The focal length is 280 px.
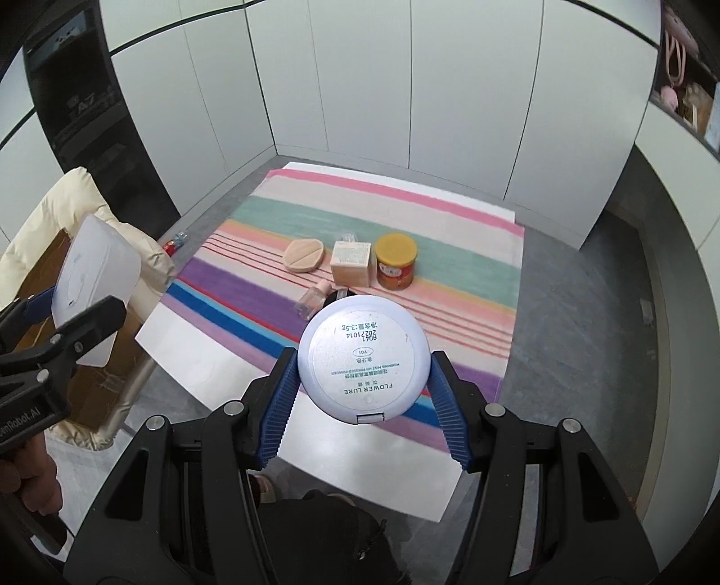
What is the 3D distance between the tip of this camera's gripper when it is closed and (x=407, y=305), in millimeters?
266

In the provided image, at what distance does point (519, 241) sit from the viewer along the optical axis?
1.466 feet

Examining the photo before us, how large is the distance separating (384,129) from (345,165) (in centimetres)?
36.0

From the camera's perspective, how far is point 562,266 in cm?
96.7

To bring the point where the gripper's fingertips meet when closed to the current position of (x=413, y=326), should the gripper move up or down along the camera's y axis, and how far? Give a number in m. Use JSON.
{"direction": "up", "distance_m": 0.018}

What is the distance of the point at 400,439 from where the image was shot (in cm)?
28.3

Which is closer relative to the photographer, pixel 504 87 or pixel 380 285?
pixel 380 285

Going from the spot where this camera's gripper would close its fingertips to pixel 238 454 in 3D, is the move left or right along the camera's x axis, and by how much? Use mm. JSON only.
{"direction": "left", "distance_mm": 33}

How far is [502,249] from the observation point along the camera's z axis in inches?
17.28

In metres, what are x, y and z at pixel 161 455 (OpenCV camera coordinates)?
(-0.052, 0.045, 0.048)

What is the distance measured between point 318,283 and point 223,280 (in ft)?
0.589

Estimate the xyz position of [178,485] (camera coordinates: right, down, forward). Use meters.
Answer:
(-0.050, 0.055, 0.048)

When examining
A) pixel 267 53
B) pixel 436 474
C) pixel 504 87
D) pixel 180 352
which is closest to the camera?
pixel 436 474

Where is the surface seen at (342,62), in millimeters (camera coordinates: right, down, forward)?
(-83, -978, 940)

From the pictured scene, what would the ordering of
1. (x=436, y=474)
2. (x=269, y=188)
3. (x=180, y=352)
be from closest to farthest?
(x=436, y=474), (x=180, y=352), (x=269, y=188)

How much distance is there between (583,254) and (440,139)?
86.0 cm

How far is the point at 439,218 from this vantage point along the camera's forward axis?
1.603ft

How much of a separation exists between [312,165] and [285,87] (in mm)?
978

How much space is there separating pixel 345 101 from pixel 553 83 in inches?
36.24

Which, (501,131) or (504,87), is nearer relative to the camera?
(504,87)

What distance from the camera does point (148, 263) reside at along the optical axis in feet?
1.392

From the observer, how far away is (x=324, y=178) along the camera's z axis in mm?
587

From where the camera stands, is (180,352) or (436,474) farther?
(180,352)

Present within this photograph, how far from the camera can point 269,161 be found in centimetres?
156.9

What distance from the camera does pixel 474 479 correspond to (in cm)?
58.5

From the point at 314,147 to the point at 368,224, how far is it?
1.198 metres

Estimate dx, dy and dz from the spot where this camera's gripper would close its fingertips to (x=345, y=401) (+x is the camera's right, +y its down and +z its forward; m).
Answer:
(-0.007, 0.010, -0.026)
